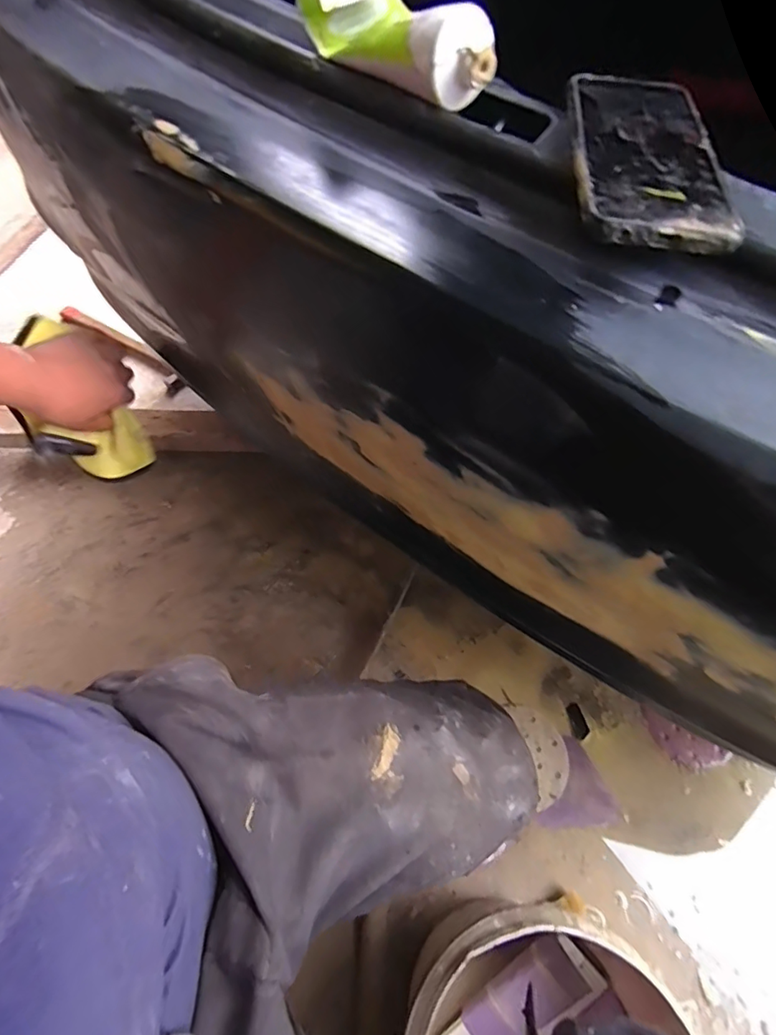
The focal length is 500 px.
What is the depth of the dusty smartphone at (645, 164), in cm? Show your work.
Opposite edges: (657, 81), (658, 249)
Actual size across the line of sight ≈ 9.4 cm
Size in pixels = sqrt((658 - 657)^2 + (249 - 81)^2) = 168 px
Depth = focal length * actual size / size in pixels = 500 * 9.4 / 168 = 28.0 cm
